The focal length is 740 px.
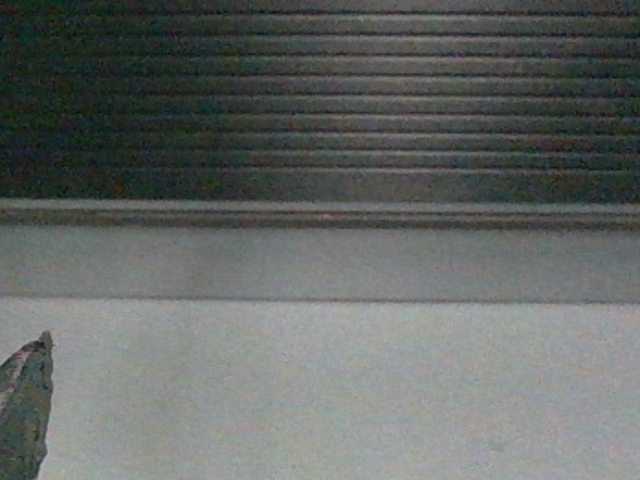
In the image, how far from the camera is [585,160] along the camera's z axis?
0.85 meters

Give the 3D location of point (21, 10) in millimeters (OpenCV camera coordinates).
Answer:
(-307, -237, 727)

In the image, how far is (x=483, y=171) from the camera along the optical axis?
33.45 inches

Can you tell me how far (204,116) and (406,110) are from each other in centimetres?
22.2

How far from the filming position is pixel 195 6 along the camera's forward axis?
740 mm

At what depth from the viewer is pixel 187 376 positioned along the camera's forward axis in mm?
844

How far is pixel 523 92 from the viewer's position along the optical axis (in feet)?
2.63

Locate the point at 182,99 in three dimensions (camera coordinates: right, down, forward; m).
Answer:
(-0.151, -0.154, 0.792)

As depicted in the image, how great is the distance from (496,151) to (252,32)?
30.5 centimetres

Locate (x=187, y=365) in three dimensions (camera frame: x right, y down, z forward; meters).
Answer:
(-0.154, 0.146, 0.861)

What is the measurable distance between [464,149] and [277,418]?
0.36 meters

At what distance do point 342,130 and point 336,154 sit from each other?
3.0 cm

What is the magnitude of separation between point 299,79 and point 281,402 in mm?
354

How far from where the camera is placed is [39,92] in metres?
0.77

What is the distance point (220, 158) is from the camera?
832 millimetres

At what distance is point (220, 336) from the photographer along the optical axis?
0.90 metres

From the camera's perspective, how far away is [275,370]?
2.817ft

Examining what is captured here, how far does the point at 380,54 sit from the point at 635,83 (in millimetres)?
276
